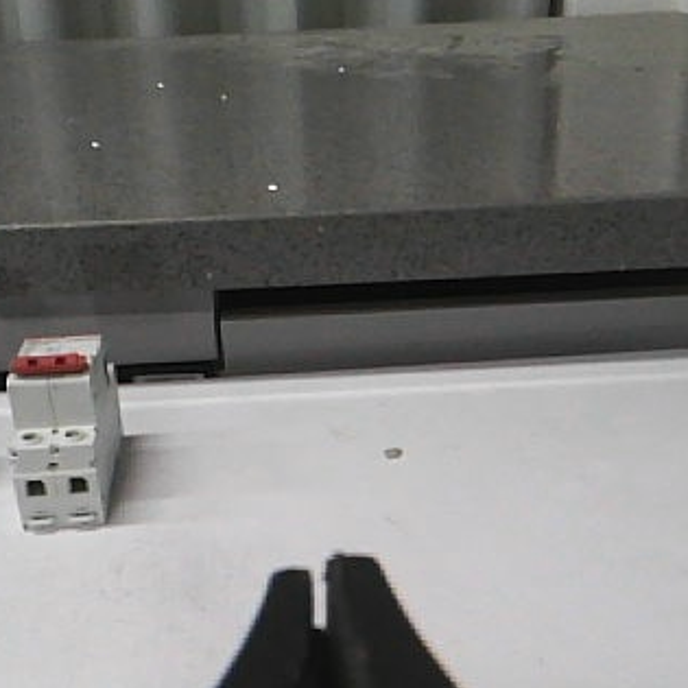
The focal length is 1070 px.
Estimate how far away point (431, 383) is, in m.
0.57
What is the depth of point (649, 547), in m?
0.44
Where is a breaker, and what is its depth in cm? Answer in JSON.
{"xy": [62, 383], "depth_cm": 45.0}
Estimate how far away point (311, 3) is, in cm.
107.8
